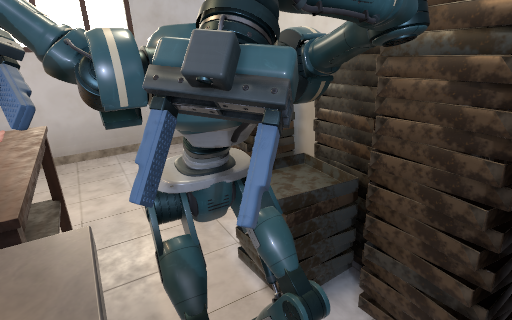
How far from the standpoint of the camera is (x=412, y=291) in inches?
43.23

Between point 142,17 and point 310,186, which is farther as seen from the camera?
point 142,17

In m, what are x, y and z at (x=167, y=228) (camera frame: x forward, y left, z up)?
(2.020, 0.580, -0.449)

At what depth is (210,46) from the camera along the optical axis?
0.21m

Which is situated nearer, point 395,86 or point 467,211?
point 467,211

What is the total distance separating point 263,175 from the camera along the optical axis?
0.696 feet

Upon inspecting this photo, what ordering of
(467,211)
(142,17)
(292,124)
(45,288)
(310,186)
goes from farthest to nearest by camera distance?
(142,17) > (292,124) > (310,186) > (467,211) > (45,288)

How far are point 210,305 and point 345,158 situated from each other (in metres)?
0.94

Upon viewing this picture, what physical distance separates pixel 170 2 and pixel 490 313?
12.298 ft

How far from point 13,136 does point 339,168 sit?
1649 mm

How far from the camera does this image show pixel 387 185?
111.2cm

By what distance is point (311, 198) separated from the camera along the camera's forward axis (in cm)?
128.3

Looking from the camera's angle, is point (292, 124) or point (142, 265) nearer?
point (142, 265)

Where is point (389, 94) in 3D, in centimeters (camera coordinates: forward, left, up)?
(100.4, -43.5, 21.4)

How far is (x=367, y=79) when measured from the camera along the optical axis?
4.341 ft

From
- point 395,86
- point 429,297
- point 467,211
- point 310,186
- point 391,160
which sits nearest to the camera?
point 467,211

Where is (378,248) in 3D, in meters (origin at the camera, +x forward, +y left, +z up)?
(1.306, -0.519, -0.375)

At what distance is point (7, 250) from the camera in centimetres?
38.7

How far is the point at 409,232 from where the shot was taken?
41.76 inches

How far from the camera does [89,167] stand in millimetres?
3213

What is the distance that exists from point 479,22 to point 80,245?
96.0 centimetres

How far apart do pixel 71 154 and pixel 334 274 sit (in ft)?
10.13

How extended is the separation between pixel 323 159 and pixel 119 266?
1.25 meters
